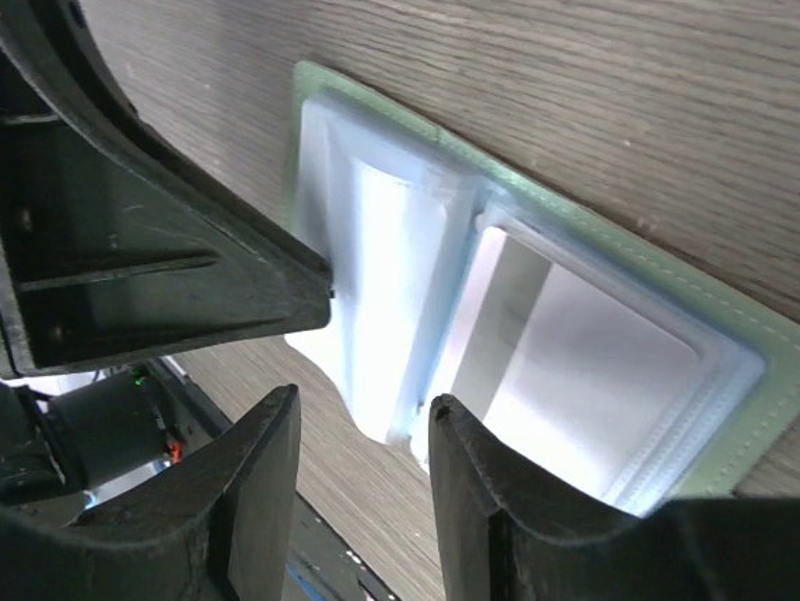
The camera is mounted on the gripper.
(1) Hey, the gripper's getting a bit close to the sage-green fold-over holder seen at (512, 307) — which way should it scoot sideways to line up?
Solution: Right
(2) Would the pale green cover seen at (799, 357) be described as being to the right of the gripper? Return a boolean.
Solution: True
